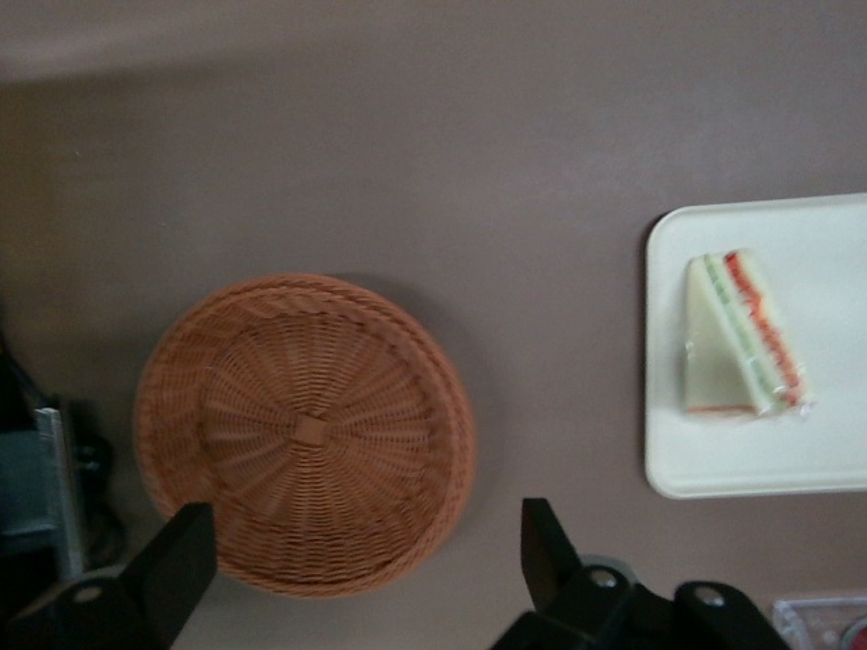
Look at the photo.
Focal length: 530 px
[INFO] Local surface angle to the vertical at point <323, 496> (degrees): 88 deg
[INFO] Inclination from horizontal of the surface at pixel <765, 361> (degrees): 10 deg
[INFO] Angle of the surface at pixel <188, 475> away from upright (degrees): 32 deg
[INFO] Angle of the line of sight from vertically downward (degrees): 11 deg
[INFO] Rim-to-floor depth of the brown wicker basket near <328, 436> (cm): 4.5 cm
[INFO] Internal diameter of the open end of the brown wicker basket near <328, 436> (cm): 27.3 cm
